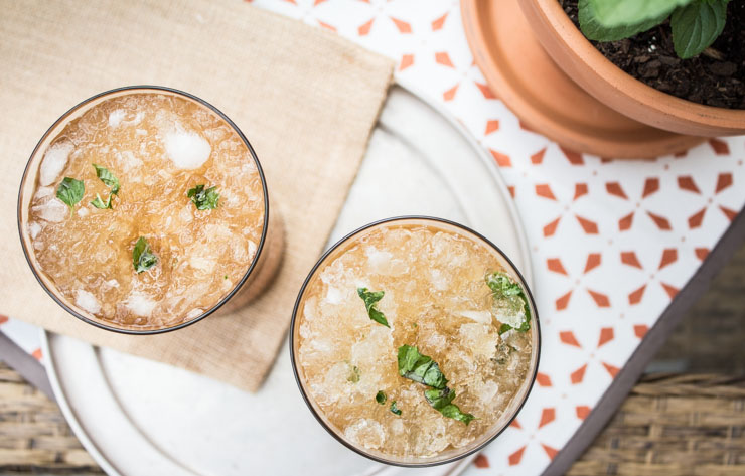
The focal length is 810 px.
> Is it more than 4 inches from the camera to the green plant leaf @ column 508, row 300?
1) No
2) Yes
2
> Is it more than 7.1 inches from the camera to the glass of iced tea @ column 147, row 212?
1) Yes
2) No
1
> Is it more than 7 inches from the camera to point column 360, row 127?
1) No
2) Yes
2
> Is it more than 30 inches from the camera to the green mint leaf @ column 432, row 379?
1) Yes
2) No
2
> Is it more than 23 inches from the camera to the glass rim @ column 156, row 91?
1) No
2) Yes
1
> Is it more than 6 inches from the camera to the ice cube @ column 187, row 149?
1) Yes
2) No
1
